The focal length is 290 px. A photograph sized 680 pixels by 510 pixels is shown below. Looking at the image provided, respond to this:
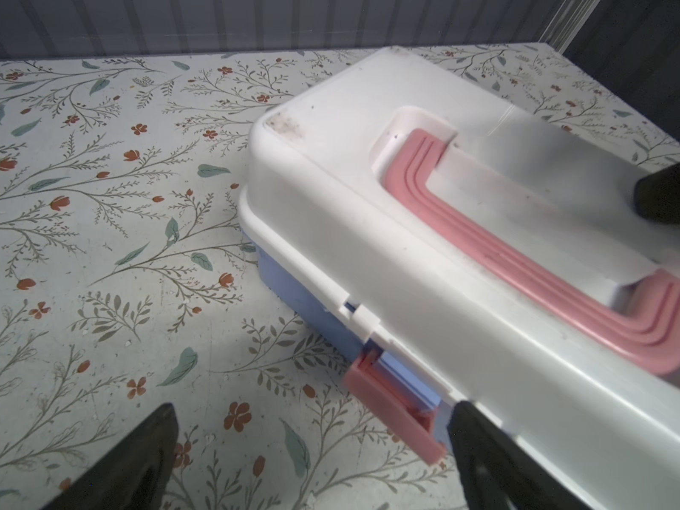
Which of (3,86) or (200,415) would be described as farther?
(3,86)

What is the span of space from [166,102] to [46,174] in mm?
143

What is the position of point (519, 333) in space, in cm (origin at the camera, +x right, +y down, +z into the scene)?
(5.8, 2.4, 10.0)

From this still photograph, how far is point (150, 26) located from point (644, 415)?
0.569 meters

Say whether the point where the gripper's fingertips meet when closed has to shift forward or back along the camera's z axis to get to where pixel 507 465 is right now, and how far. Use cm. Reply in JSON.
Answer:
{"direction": "back", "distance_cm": 2.1}

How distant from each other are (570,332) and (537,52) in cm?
65.3

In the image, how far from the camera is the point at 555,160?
154 millimetres

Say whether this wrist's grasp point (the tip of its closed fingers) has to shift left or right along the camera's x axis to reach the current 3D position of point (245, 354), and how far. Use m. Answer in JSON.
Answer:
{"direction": "left", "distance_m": 0.058}

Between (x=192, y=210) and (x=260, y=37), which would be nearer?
(x=192, y=210)

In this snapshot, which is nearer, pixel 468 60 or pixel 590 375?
pixel 590 375

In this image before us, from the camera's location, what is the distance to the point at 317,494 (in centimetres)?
16.7

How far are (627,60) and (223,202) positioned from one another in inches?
28.55

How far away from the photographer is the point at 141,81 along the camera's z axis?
13.06 inches

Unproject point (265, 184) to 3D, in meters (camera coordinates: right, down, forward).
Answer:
(-0.036, -0.031, 0.133)

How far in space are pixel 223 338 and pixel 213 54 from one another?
38.4 centimetres

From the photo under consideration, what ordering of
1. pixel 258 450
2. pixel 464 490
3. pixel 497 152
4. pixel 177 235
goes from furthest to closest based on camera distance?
pixel 177 235 → pixel 258 450 → pixel 497 152 → pixel 464 490

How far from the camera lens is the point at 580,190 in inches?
5.65

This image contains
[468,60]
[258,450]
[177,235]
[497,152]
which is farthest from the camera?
[468,60]

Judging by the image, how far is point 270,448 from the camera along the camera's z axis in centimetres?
17.4

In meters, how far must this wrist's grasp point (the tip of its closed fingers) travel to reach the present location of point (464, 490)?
0.049

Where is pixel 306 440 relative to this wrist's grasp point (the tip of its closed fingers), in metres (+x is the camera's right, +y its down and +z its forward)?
(-0.013, 0.059, 0.086)

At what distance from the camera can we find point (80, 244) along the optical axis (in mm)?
215

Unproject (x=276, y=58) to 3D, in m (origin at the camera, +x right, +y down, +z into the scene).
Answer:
(-0.095, -0.266, 0.409)

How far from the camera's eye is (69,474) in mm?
147

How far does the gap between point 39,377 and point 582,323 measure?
28.7 centimetres

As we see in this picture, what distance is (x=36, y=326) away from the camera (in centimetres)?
17.9

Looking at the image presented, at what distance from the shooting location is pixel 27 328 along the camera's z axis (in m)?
0.177
